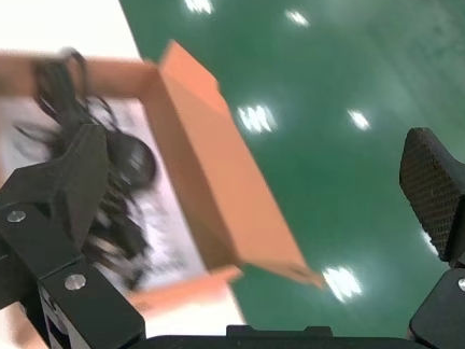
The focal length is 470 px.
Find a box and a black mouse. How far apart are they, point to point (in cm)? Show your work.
Box: pixel (230, 210), depth ≈ 47.0 cm
Black mouse: pixel (132, 161), depth ≈ 45.9 cm
Difference in the image plane ≈ 10.8 cm
Depth difference = 47.0 − 45.9 = 1.1 cm
Total distance = √(difference in the image plane² + depth difference²) = √(10.8² + 1.1²) = 10.9 cm
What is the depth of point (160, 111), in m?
0.519
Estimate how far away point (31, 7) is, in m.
0.550
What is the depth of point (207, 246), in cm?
45.9
